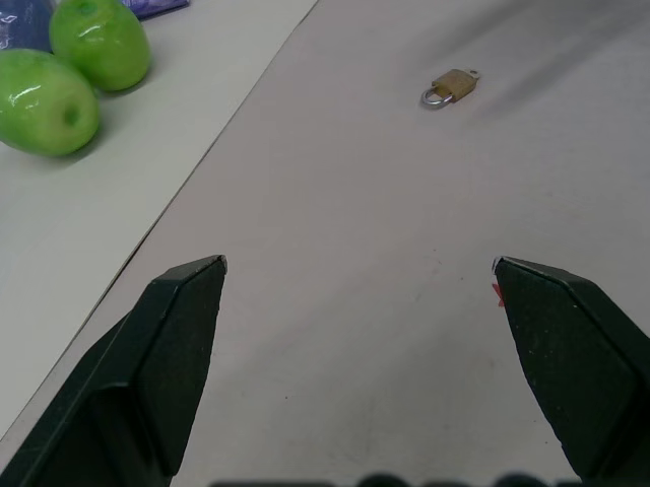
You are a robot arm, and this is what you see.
- Does point (416, 432) lie beyond 9 cm of the camera? Return a boolean.
- true
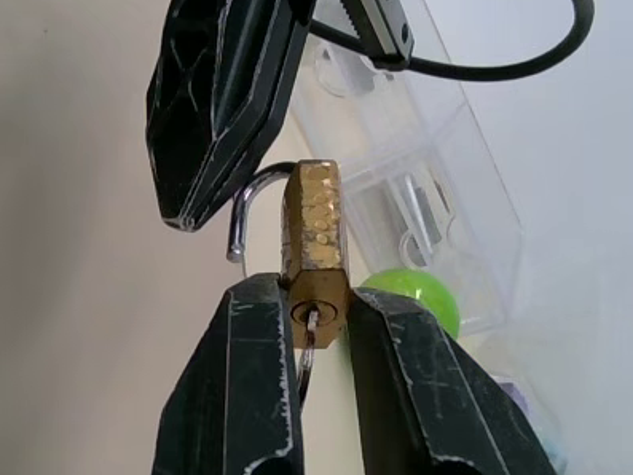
- Does point (160, 179) lie beyond 6 cm of the camera? Return a boolean.
- true
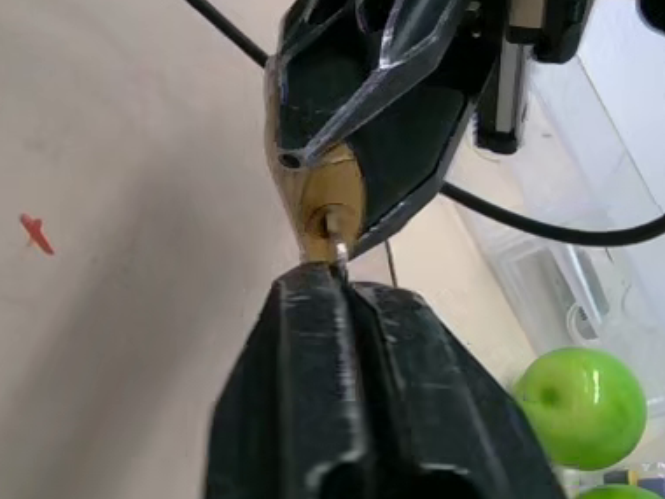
- Does point (303, 319) lie beyond 18 cm of the camera? Return a boolean.
- false
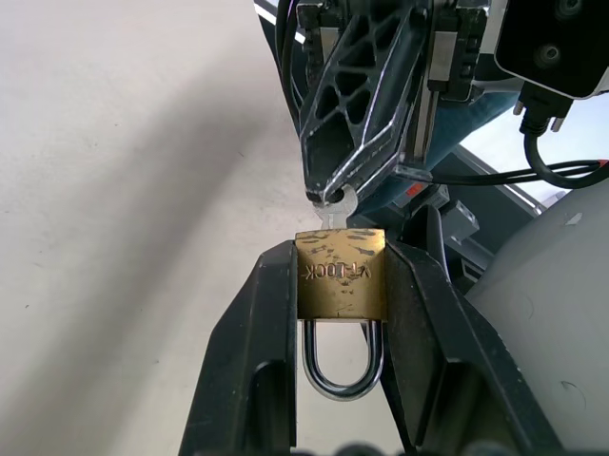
- Does point (39, 348) lie beyond 21 cm of the camera? Return a boolean.
- false
